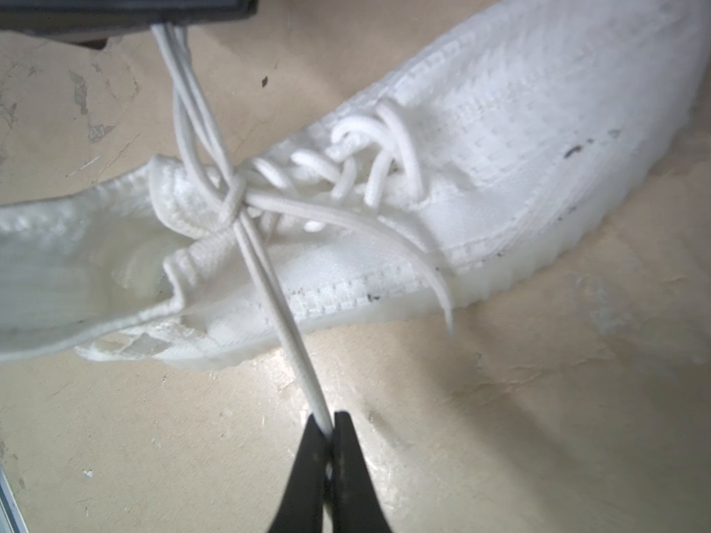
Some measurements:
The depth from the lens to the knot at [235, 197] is 3.3 inches.
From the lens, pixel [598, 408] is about 4.8 inches away.
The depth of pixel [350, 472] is 2.8 inches.
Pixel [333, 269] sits 4.2 inches from the camera.
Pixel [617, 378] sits 4.8 inches from the camera.
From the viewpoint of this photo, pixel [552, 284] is 5.0 inches away.
